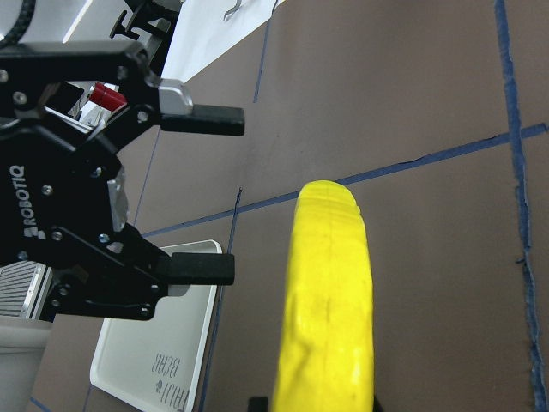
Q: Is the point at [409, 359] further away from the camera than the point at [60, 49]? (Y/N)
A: Y
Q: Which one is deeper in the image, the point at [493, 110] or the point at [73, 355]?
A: the point at [73, 355]
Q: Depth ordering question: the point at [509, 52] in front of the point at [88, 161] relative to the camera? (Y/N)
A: N
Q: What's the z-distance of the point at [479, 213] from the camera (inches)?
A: 13.6 inches
